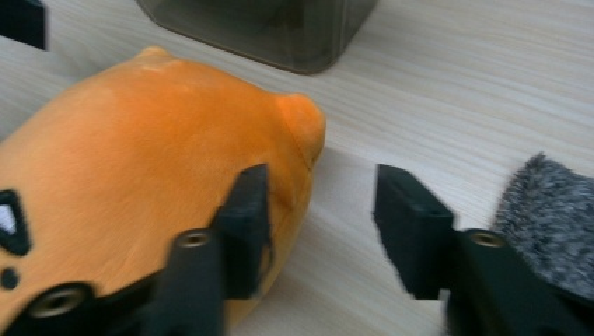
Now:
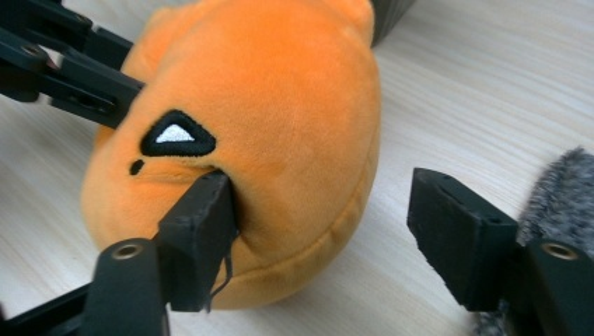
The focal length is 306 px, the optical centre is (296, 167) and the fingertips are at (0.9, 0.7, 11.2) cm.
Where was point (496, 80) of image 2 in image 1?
[455, 87]
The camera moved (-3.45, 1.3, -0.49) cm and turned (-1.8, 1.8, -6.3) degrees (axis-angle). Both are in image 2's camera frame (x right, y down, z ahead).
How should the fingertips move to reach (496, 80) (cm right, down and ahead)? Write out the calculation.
Same point in image 1: (455, 87)
Lens distortion: small
Without the rotation = (455, 87) rotated by (1.8, -1.8, 6.3) degrees = (452, 95)
Disparity in x = 452 − 496 = -44 px
Pixels from centre = 452 − 296 = 156 px
Depth = (focal length × move right − pixels from centre × move ahead) / disparity = (306 × (-3.45) − 156 × (-0.49)) / (-44) = (-1055.7 − (-76.44)) / (-44) = -979.26 / (-44) = 22.3 cm
Right of the camera ≈ 14.7 cm
Down from the camera ≈ -6.5 cm
Offset = (right, down, depth) − fingertips = (14.7, -6.5, 22.3) − (0.9, 0.7, 11.2) = (13.8, -7.2, 11.1) cm
Between the fingers? no
